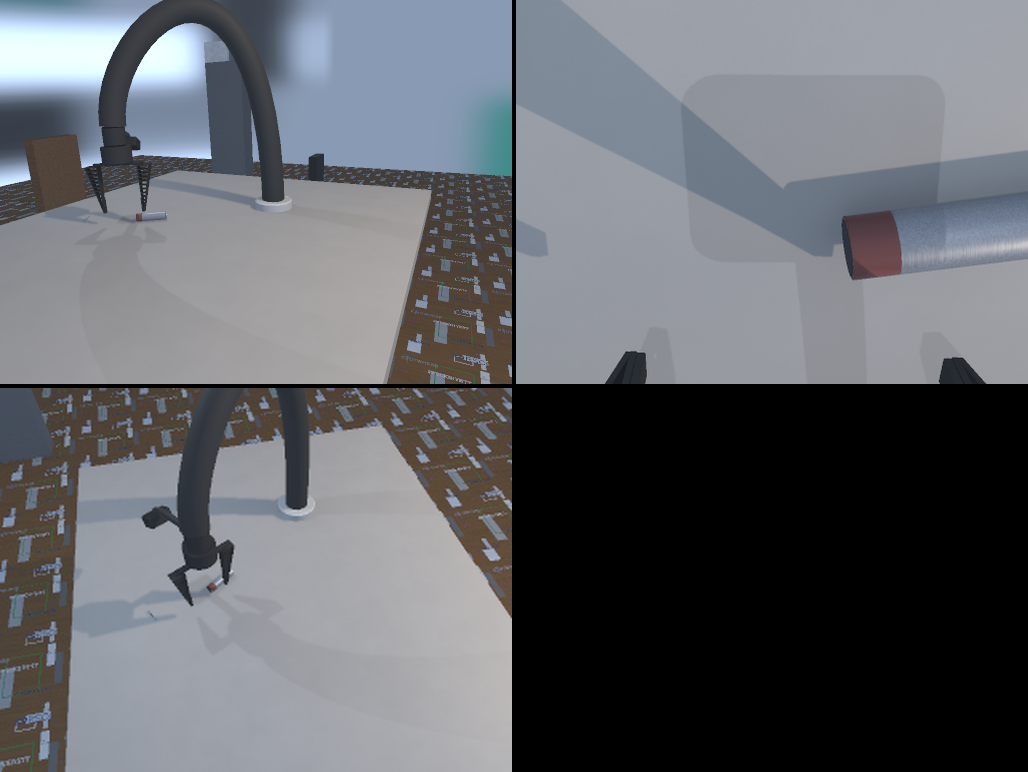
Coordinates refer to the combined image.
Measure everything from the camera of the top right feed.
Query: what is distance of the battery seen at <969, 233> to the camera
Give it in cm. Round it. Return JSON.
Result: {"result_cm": 16}
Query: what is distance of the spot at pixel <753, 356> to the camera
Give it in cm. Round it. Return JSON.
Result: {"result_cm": 20}
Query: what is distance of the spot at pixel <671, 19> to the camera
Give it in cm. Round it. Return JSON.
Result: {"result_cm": 15}
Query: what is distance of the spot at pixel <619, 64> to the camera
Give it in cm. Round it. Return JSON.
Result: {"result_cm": 15}
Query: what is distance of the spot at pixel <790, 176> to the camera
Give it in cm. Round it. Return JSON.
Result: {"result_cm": 17}
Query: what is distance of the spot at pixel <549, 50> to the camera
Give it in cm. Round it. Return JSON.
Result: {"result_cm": 15}
